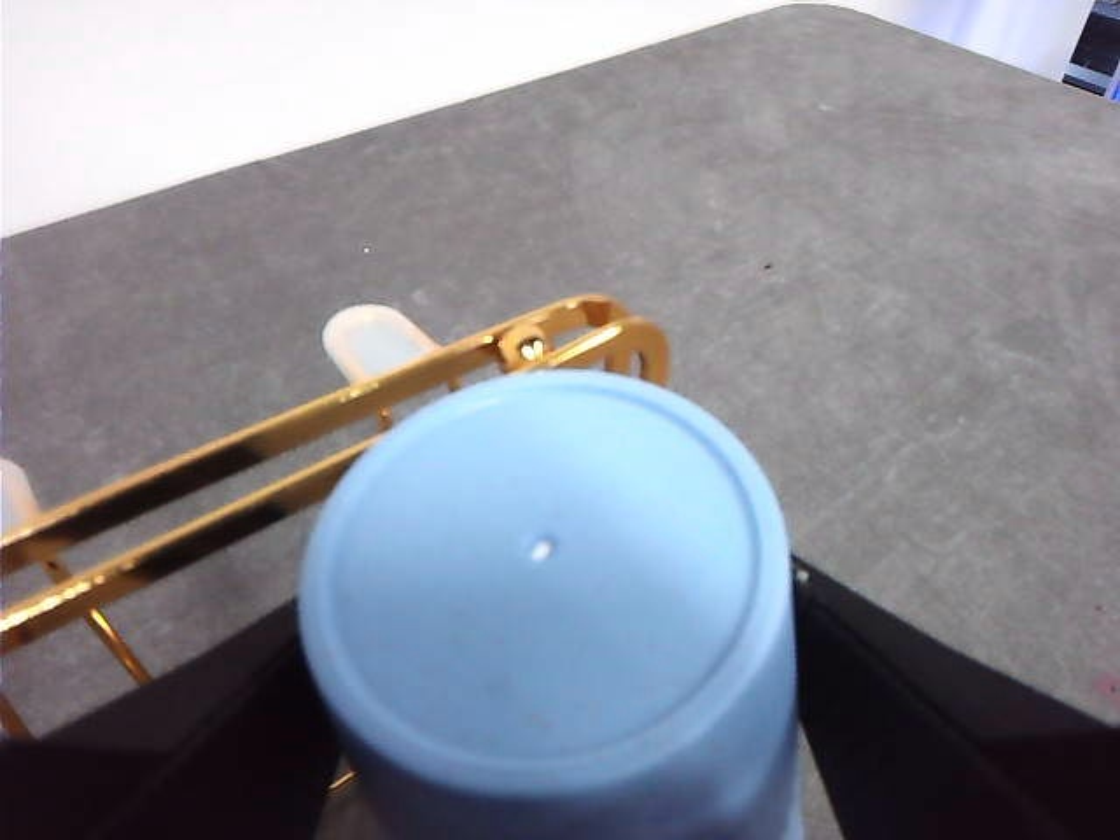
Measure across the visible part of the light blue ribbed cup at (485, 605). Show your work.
Actual size ≈ 5.5 cm
Opposite edges: (300, 605), (791, 605)
Size in pixels = 791 − 300 = 491 px
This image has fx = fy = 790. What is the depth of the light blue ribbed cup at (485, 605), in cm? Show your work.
Depth = focal length × actual size ÷ size in pixels = 790 × 5.5 ÷ 491 = 8.8 cm
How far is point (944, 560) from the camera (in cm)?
30.5
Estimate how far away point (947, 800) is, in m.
0.083
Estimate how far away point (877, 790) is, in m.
0.097
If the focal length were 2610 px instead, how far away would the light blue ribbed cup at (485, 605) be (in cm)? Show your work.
Depth = focal length × actual size ÷ size in pixels = 2610 × 5.5 ÷ 491 = 29.2 cm
